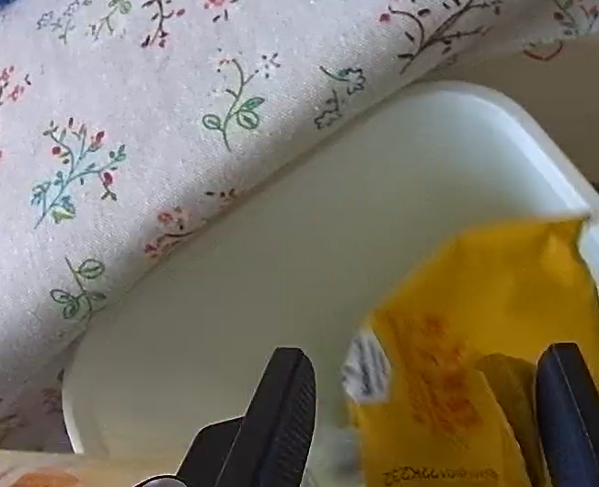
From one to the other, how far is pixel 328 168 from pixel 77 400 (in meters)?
0.141

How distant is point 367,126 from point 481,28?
59 mm

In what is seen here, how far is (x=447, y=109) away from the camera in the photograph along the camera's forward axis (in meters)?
0.246

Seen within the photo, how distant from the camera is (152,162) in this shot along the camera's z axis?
8.88 inches

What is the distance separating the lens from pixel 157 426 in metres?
0.306

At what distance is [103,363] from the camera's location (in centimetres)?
28.0

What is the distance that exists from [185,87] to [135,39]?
0.042m

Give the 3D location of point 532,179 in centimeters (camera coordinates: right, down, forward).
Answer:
(8.3, -2.3, 23.4)

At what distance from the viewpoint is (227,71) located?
225 millimetres

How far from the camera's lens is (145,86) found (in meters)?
0.241

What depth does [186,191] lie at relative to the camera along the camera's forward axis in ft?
0.720

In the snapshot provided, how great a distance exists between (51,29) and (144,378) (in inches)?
6.25

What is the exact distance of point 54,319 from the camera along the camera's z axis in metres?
0.236

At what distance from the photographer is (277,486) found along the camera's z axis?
0.075 m

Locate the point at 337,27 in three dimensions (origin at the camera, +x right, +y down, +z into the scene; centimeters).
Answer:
(1.1, -6.8, 21.1)

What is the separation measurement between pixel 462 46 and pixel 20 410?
23.7 cm

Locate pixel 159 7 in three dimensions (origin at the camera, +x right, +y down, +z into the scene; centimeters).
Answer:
(-5.7, -9.0, 25.5)

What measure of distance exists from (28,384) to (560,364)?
24.0 centimetres
